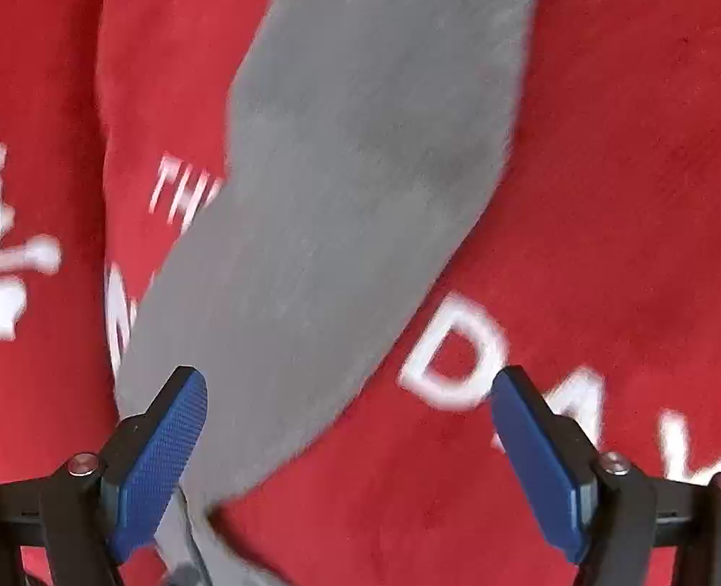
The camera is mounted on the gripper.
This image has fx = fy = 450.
| Euclidean distance the point at (680, 372) to the outstretched sleeve @ (379, 123) | 122 mm. |
| Euclidean distance the red cover @ (684, 123) to the point at (619, 400) | 81 mm. |
| Euclidean distance the point at (359, 104) to the point at (420, 584) | 203 mm. |
